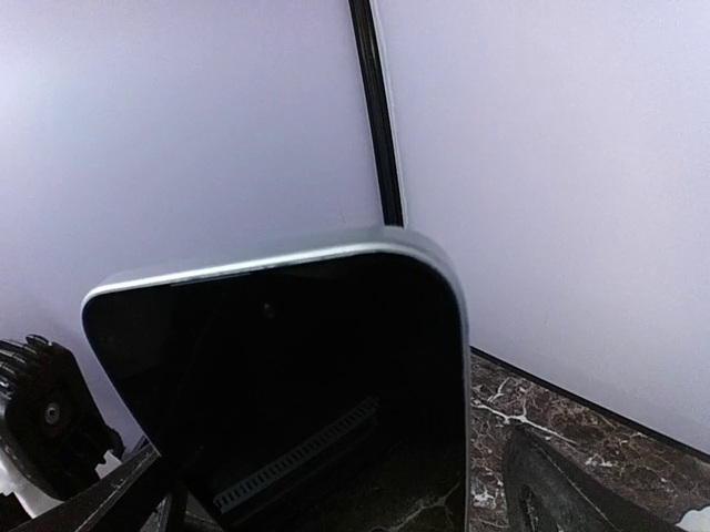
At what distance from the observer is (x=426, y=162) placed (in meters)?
0.69

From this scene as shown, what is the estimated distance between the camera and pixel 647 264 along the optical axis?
40.3cm

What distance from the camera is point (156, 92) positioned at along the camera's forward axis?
484 mm

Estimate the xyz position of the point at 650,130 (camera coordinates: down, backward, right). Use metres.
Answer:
(-0.169, -0.343, 0.377)

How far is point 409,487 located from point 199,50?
2.056 ft

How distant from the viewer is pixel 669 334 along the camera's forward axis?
393 millimetres

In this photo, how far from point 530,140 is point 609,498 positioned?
1.791ft

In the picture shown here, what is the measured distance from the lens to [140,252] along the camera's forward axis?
20.89 inches

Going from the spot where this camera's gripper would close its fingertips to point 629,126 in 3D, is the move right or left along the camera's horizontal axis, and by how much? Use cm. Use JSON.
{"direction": "right", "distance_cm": 36.0}

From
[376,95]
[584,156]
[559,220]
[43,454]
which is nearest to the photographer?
[43,454]

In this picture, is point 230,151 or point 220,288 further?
point 230,151

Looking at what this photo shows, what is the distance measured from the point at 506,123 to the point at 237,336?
57.6 centimetres

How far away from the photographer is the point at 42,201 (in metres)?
0.42

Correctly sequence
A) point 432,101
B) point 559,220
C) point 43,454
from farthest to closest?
point 432,101 → point 559,220 → point 43,454

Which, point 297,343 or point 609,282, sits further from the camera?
point 609,282

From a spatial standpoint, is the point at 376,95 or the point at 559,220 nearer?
the point at 559,220

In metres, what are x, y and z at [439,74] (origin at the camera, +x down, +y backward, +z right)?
(-0.329, -0.581, 0.163)

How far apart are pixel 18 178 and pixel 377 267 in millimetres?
588

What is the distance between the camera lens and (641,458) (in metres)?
0.39

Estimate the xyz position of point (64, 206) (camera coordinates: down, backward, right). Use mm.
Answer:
(-88, -444, -406)

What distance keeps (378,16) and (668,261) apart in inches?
25.59

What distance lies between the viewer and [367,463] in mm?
75

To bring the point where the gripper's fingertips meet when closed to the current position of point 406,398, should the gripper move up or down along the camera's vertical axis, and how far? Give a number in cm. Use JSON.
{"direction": "up", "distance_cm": 2.8}

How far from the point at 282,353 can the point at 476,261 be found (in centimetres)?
65.5

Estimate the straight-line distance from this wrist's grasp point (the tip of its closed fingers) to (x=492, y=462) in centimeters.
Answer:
49.1

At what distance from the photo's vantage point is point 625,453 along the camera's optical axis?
0.41 metres

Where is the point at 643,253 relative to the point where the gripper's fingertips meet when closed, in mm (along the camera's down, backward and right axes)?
(-70, -309, 402)
